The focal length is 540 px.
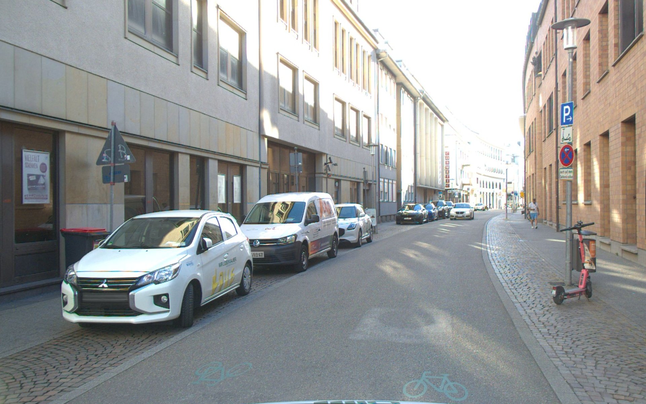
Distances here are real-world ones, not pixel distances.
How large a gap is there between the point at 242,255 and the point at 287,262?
9.47ft

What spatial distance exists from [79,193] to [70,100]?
164 cm

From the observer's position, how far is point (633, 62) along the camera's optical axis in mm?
13754

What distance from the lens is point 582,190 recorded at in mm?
21267

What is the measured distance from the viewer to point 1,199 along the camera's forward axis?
28.1 feet

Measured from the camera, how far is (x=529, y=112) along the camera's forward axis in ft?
140

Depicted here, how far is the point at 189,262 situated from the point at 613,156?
1361cm

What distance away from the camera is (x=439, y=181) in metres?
72.4

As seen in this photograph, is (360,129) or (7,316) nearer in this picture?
(7,316)

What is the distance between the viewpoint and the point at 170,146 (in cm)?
1344

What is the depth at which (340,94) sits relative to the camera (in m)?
30.6

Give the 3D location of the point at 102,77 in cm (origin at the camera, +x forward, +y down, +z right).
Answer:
(1083, -231, -451)

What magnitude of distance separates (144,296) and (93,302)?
0.65 metres

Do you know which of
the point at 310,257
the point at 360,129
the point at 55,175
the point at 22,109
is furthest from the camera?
the point at 360,129

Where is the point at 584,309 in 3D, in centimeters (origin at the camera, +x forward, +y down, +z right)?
(814, 158, 385)

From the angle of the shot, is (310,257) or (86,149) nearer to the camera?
(86,149)

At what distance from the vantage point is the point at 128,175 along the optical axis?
1055cm

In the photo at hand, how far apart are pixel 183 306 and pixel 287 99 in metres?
16.8

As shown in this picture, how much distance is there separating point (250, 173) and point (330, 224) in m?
5.10

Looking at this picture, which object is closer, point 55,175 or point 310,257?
point 55,175

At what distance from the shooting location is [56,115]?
9.55 m

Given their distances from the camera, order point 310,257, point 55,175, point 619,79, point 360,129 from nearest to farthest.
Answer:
point 55,175 < point 310,257 < point 619,79 < point 360,129

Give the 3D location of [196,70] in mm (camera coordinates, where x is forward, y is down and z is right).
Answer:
(14969, -3365, -3625)
